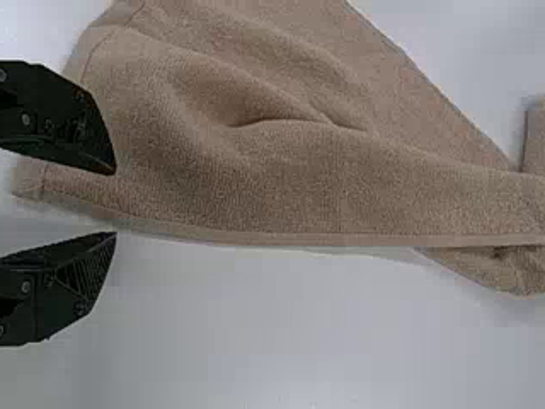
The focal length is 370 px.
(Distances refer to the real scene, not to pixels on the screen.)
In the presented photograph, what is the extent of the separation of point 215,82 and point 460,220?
0.226m

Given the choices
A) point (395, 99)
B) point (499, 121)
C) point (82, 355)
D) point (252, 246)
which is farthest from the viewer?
point (499, 121)

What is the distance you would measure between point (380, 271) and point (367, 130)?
0.114 meters

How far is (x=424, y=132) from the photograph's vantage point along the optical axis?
34.8 cm

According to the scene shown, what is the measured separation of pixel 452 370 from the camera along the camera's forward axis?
279mm

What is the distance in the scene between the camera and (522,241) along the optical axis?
0.331 m

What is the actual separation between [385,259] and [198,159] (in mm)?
158

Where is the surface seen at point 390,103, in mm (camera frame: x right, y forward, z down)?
(106, 341, -91)

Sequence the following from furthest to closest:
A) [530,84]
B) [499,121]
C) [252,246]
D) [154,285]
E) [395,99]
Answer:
1. [530,84]
2. [499,121]
3. [395,99]
4. [252,246]
5. [154,285]

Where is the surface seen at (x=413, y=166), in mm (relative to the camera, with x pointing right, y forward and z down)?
(111, 303, -31)

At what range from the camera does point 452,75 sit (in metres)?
0.401

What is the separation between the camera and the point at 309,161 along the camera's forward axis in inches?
10.58

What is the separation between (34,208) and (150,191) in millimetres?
64

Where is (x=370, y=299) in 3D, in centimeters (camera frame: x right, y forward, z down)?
(6.9, 26.7, 6.7)

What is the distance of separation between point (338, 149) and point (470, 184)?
0.130m

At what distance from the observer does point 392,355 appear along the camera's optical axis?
0.261 meters

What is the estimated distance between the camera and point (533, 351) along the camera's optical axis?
0.323 m

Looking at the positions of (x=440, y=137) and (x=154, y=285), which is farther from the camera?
(x=440, y=137)

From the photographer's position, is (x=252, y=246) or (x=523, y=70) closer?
(x=252, y=246)

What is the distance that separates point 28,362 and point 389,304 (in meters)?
0.227

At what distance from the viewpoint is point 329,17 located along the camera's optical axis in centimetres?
34.4

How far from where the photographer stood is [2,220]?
0.182m

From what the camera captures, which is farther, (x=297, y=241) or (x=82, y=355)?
(x=297, y=241)
